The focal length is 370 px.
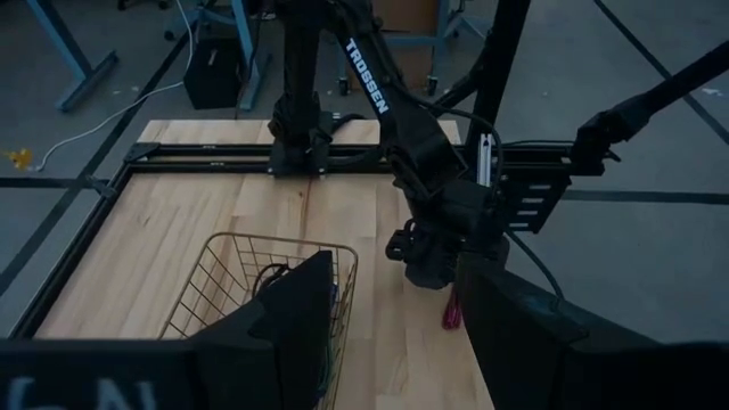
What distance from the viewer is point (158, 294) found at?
61.2cm

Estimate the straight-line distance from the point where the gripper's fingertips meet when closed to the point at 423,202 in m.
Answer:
0.379

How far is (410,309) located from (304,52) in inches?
16.87

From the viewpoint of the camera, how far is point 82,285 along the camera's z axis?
0.624 metres

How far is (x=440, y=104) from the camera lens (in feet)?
2.189

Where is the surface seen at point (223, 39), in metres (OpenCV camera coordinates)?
(-1.034, -1.223, 2.647)

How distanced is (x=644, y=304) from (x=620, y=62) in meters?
2.256

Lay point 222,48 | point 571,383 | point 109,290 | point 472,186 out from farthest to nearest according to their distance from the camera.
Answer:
point 222,48 > point 109,290 > point 472,186 > point 571,383

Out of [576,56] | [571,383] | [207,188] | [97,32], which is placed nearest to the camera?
[571,383]

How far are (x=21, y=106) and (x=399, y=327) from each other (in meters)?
3.292

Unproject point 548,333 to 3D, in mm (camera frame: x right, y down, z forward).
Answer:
(32, 22, 64)

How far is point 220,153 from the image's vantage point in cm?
83.0

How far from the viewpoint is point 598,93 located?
2.633 m

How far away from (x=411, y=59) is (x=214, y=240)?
2.135 m

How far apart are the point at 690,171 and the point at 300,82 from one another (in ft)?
8.263

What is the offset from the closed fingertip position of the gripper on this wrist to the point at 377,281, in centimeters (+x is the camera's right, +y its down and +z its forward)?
(0.8, 10.6, 51.9)

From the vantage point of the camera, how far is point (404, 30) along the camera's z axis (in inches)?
90.97

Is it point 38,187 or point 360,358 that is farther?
point 38,187

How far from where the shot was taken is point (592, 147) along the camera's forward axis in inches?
29.71

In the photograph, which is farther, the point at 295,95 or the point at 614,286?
the point at 614,286

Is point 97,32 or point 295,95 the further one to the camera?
point 97,32

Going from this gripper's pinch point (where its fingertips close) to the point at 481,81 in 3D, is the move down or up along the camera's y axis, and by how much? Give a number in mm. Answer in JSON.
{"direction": "up", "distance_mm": 238}

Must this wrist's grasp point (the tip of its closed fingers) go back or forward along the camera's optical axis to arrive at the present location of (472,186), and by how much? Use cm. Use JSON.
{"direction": "forward", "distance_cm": 36.0}

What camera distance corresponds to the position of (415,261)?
0.528 meters

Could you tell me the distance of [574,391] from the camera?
0.190ft

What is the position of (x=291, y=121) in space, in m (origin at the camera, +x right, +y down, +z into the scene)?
(-0.145, -0.167, 0.707)

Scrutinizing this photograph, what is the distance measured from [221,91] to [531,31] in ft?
8.851
